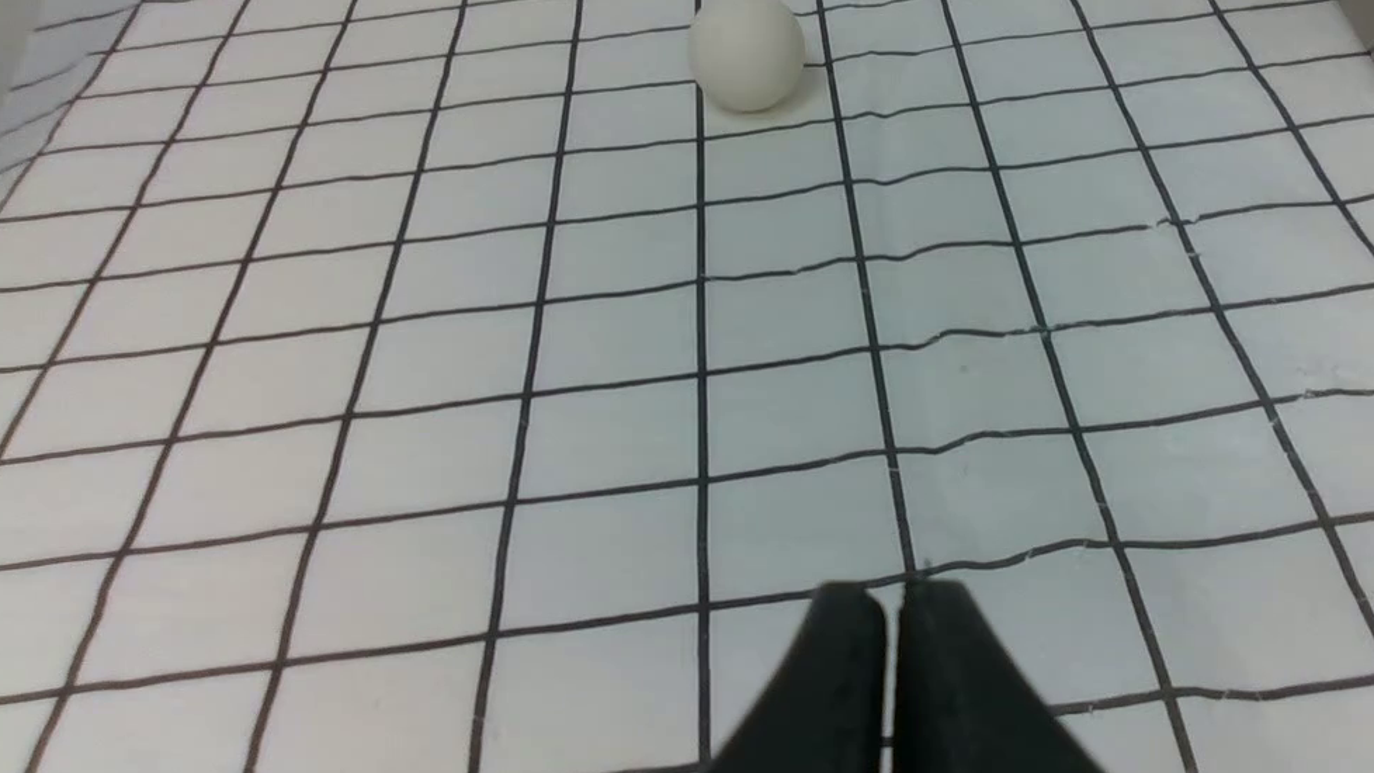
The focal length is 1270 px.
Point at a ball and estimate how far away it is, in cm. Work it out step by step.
Pixel: (748, 45)
Opposite edges: (689, 50), (804, 50)
Span in pixels = 804 − 689 = 115 px
True span ≈ 3.9 cm
Depth = focal length × true span ÷ span in pixels = 1270 × 3.9 ÷ 115 = 43.1 cm
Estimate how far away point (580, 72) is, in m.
0.46
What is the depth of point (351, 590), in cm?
29.6
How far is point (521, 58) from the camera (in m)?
0.47
